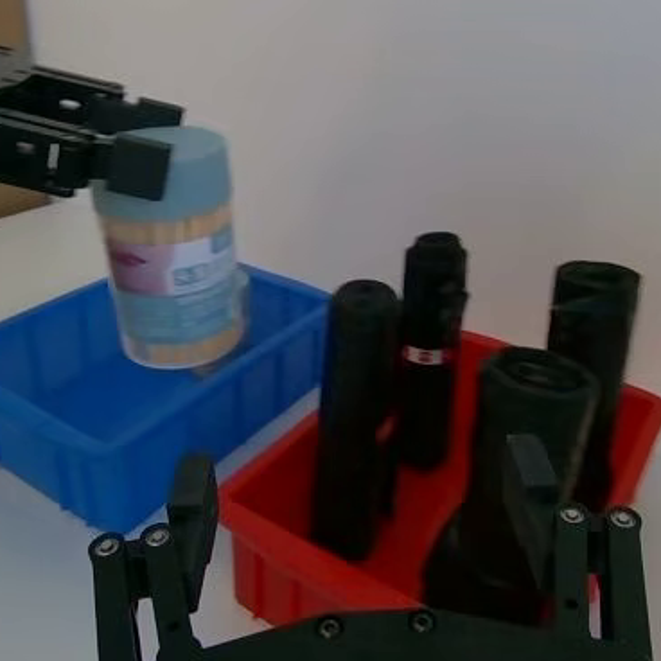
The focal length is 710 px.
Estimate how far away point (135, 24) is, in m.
0.758
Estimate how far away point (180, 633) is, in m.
0.125
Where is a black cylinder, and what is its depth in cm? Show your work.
Location: (356, 401)
Endpoints: (318, 417), (384, 421)
Size in pixels = sqrt((384 - 318)^2 + (421 - 417)^2) = 66 px
Physical size: about 3.4 cm
Depth = focal length * physical size / size in pixels = 710 * 3.4 / 66 = 36.6 cm
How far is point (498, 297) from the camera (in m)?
0.610
